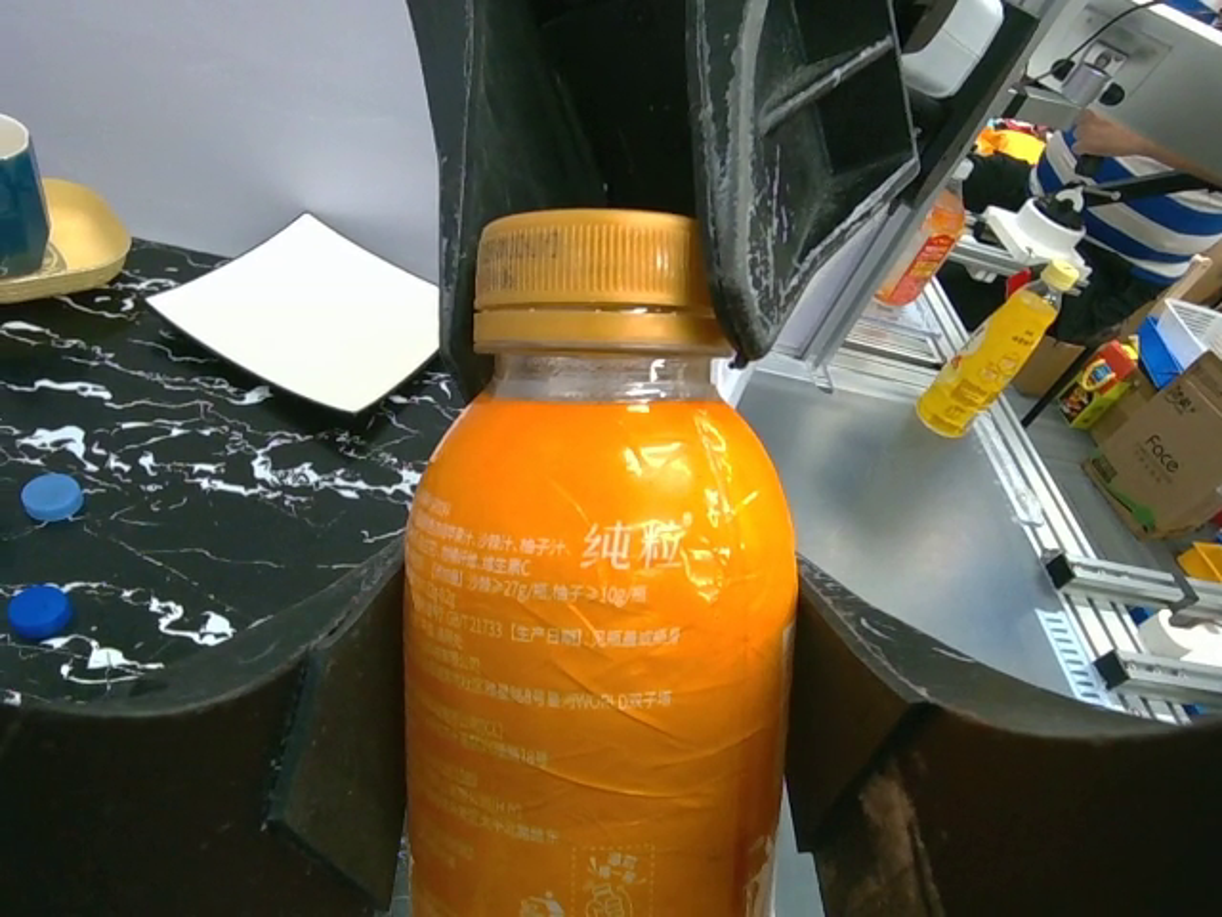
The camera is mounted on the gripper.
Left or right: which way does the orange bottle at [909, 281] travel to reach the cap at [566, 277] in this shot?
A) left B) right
A
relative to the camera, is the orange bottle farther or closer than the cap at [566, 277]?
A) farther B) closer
A
